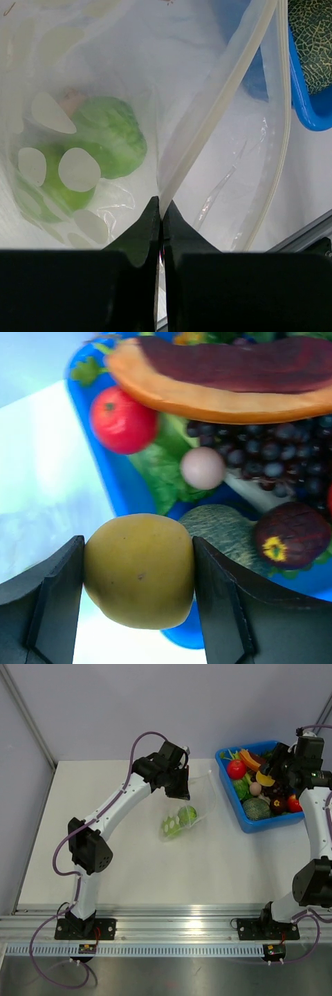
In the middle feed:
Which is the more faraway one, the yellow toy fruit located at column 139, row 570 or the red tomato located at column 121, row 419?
the red tomato
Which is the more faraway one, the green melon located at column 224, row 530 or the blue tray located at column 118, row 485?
the blue tray
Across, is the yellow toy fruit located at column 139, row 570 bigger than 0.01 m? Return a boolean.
true
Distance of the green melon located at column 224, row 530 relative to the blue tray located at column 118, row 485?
0.13 m
